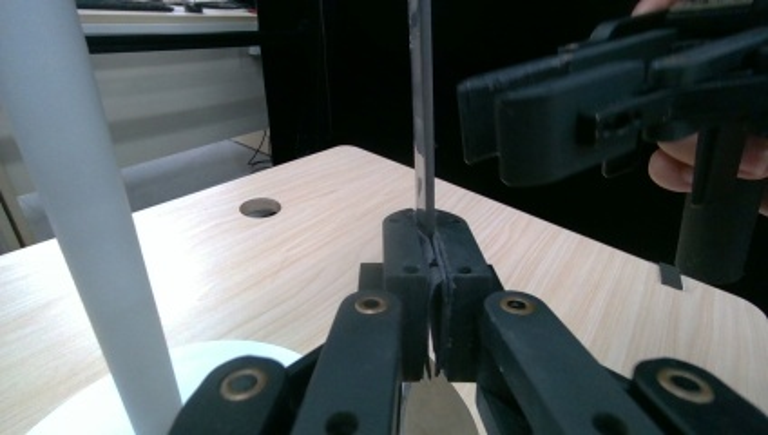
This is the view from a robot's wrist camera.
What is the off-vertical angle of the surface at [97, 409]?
87 degrees
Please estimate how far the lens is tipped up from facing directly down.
60 degrees
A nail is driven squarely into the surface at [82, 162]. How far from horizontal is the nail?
2 degrees
